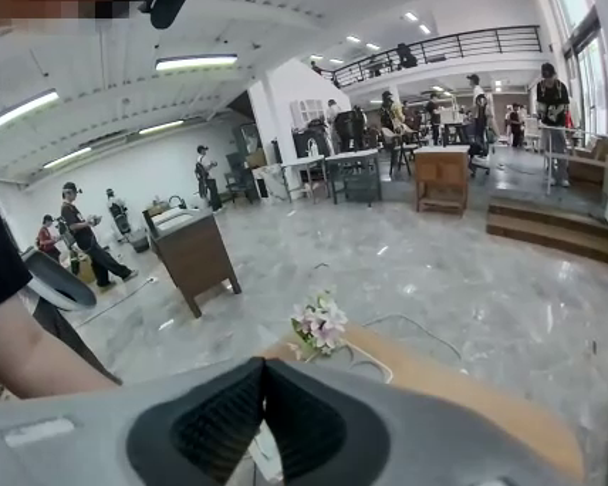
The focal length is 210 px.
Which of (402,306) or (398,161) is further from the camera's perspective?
(398,161)

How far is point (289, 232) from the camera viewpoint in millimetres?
2954

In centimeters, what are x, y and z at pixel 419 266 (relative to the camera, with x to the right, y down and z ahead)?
(99.9, 19.2, 179.1)

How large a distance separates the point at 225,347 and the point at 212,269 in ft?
2.049

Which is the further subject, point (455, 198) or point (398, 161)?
point (398, 161)

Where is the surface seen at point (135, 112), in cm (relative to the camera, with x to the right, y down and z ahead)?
(-352.8, -295.6, 339.9)

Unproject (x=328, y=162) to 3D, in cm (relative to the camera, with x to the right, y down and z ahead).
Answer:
(43.8, -133.6, 353.4)

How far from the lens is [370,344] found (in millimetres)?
649

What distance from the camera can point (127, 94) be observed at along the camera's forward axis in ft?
7.744

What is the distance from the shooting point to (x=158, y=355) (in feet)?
4.116

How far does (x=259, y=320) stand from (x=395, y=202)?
9.022 ft

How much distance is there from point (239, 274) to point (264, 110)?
4.151 meters

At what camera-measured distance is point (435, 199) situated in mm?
2712

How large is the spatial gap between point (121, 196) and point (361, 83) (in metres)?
6.823

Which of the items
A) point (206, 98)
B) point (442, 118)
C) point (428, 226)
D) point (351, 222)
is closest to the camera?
point (428, 226)

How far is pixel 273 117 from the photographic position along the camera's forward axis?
4.050 m

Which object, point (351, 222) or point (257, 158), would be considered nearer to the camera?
point (351, 222)

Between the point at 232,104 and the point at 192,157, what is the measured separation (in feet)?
5.848

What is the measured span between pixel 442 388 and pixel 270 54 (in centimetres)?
486.3

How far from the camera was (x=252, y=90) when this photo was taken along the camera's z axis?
424.1cm

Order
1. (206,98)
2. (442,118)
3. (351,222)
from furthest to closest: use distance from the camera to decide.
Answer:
(206,98) → (442,118) → (351,222)

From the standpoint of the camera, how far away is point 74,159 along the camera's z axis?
10.409 feet

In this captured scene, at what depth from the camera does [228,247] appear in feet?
9.307
